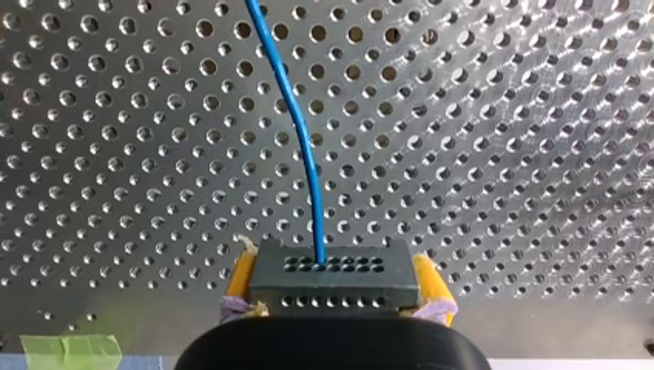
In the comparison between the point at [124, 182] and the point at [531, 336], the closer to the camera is the point at [124, 182].
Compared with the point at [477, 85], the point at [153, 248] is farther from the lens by 1.8 inches.
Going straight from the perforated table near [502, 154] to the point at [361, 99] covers 3.7 inches.
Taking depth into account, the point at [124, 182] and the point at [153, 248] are 2.0 inches apart.
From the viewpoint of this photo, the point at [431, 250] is 12.6 inches away.
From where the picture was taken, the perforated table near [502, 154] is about 11.2 inches away.
